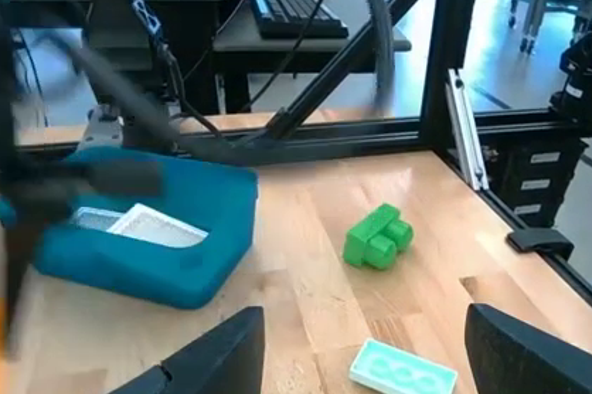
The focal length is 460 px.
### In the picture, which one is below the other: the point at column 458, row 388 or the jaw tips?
the point at column 458, row 388

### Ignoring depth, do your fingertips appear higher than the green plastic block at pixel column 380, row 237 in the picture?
no

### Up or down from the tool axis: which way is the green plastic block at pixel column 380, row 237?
down

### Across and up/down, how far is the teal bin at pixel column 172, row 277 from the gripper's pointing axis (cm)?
11.8 cm to the left, then 8.3 cm down

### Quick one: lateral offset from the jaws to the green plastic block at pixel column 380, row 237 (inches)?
1.6 in to the right

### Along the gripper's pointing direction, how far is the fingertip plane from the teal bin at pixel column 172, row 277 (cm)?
20.6 cm

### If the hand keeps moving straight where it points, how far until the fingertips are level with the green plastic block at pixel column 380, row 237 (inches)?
10.9 in

